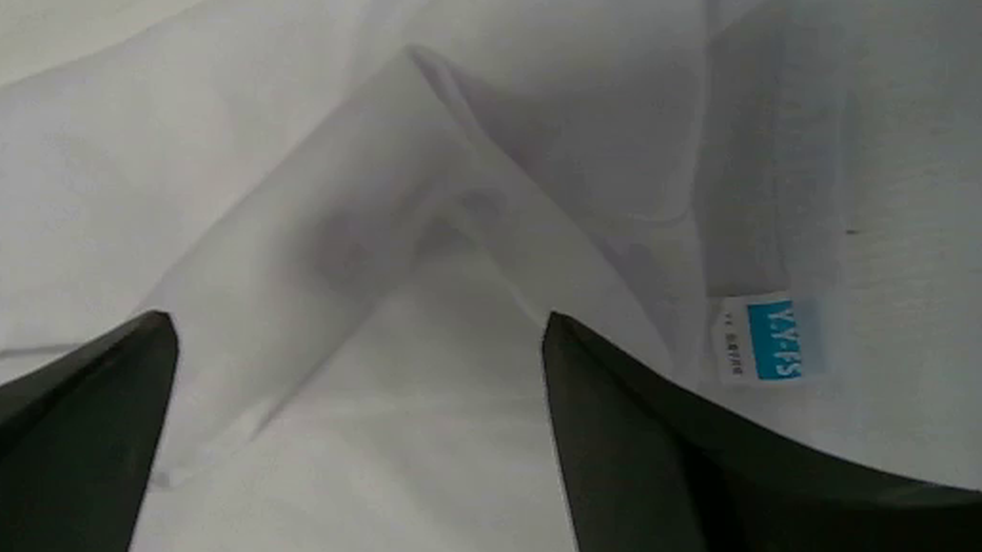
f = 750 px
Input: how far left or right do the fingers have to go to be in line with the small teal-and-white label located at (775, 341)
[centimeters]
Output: Approximately 9.9 cm to the right.
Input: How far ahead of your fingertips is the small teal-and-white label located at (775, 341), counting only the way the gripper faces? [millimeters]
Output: The small teal-and-white label located at (775, 341): 15 mm.
